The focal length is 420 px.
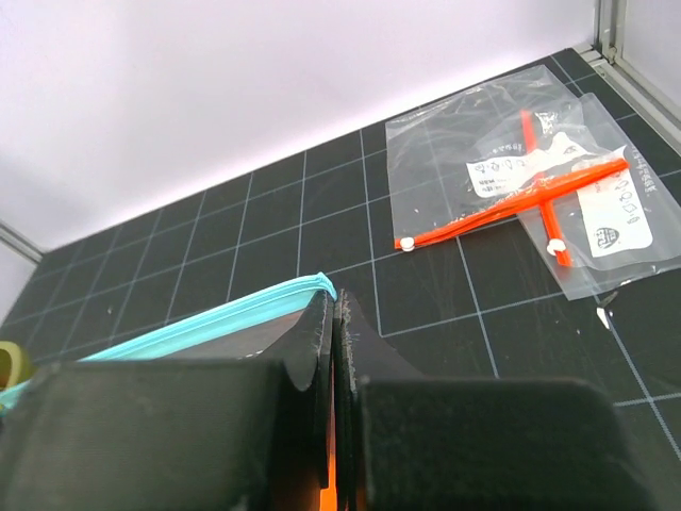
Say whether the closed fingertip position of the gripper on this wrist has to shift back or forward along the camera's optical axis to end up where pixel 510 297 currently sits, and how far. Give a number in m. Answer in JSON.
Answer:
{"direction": "forward", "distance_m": 0.261}

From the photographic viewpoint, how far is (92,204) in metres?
0.85

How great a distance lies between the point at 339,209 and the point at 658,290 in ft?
1.25

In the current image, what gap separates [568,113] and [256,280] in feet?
1.51

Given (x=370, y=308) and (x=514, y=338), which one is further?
(x=370, y=308)

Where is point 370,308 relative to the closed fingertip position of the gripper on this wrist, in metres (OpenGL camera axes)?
(0.035, -0.042, -0.319)

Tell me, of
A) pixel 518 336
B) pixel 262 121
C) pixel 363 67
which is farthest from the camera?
pixel 262 121

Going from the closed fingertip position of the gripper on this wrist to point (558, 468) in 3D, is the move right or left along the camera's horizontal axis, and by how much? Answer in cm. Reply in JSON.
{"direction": "right", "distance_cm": 1.8}

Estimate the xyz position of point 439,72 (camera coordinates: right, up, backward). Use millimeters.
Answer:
(158, 294, -670)

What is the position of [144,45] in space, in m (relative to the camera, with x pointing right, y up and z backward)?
(-0.301, 0.319, -0.627)

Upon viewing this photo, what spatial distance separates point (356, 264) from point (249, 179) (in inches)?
13.23

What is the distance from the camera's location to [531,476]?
2.9 centimetres

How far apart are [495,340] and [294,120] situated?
510mm

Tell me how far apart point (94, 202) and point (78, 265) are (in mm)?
132

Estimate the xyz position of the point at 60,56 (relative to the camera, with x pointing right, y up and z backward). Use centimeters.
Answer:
(-43.5, 30.5, -63.6)

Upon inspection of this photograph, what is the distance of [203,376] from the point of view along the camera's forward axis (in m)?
0.03

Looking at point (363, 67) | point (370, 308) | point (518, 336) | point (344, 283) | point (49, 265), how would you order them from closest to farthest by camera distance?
point (518, 336) < point (370, 308) < point (344, 283) < point (363, 67) < point (49, 265)

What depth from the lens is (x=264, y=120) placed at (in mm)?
722

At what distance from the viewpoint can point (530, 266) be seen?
0.42m

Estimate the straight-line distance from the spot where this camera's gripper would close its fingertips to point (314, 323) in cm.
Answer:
4.0

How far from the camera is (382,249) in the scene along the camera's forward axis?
1.702 ft

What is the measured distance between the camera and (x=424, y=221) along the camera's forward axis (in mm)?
514

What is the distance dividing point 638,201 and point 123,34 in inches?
28.00

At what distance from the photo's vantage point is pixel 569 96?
0.54m

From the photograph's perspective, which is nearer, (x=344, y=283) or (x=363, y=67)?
(x=344, y=283)

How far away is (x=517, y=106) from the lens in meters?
0.57

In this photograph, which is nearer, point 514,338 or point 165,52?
point 514,338
